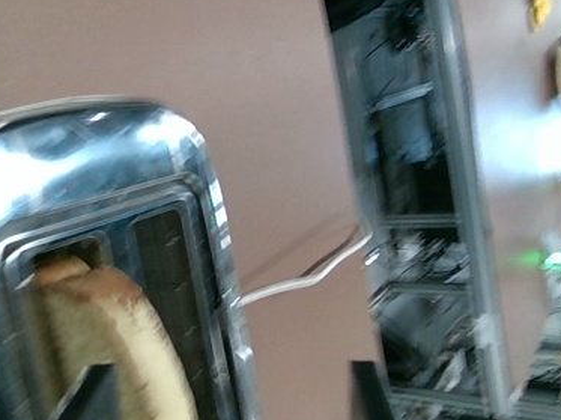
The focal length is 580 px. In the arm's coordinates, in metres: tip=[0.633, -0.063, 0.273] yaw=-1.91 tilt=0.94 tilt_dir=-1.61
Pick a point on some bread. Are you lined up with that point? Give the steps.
Bread: pixel (104, 321)
Where the gripper would land if lowered straight down: (44, 352)
Error right in the picture ≈ 0.003 m
Error up in the picture ≈ 0.014 m
Picture right, in the arm's axes = (cos(yaw), sin(yaw)) = (cos(-1.91), sin(-1.91)) = (-0.333, -0.943)
Picture up, in the arm's axes = (-sin(yaw), cos(yaw)) = (0.943, -0.333)
Move = error right · picture right + error up · picture up = 0.003 · (-0.333, -0.943) + 0.014 · (0.943, -0.333) = (0.012, -0.007) m
Target = tip + move = (0.633, -0.063) + (0.012, -0.007) = (0.645, -0.070) m
Distance to move = √(0.012² + (-0.007)²) = 0.014 m
Lined up (within 0.02 m)? 0.014 < 0.02, so yes
